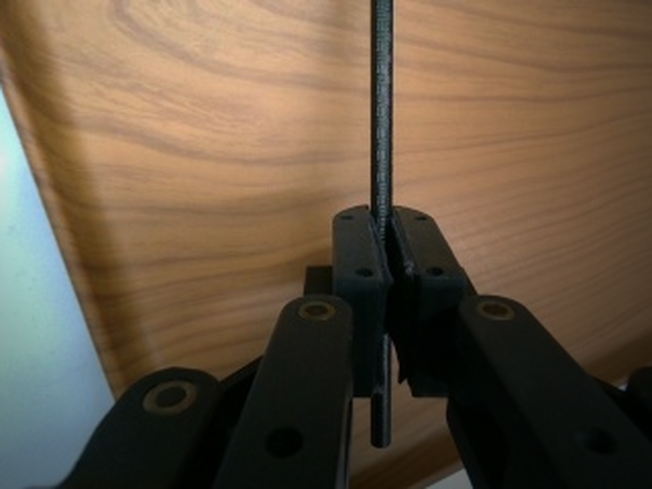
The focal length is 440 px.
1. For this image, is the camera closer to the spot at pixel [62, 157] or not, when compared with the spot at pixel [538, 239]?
Yes.
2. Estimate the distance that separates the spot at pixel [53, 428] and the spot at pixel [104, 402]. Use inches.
0.5 inches.
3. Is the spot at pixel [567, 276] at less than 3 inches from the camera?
No.
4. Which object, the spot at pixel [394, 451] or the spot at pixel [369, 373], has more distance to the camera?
The spot at pixel [394, 451].
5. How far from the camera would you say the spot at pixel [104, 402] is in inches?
4.4 inches.
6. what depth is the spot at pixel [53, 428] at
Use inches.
4.2 inches.
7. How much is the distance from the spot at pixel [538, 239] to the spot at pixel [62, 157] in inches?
5.3 inches.
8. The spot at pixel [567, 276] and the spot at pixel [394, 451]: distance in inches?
3.2 inches.
